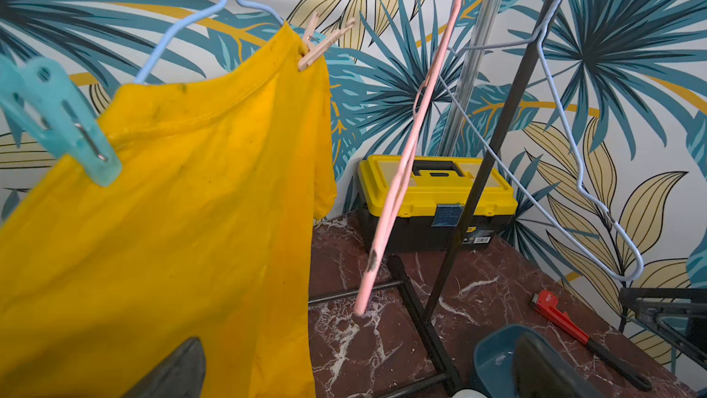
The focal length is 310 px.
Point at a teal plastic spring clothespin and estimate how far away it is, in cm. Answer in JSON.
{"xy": [39, 86], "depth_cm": 9.9}
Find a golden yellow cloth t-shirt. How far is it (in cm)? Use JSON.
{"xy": [113, 271], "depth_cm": 13.5}
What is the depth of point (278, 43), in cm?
25.0
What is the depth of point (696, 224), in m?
0.567
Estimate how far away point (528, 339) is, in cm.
8.9
